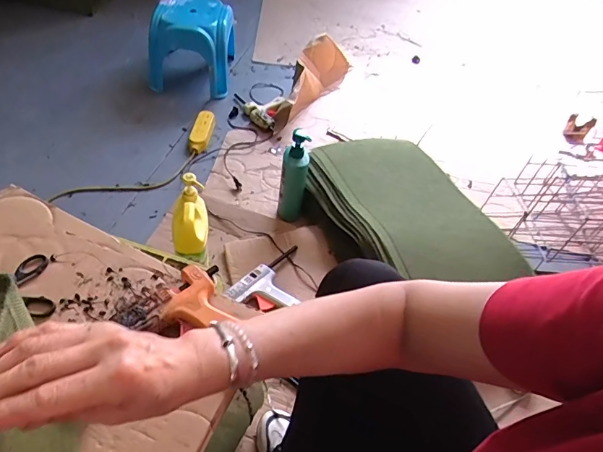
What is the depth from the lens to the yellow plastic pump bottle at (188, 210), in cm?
91.6
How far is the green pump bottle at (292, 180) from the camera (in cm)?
109.1
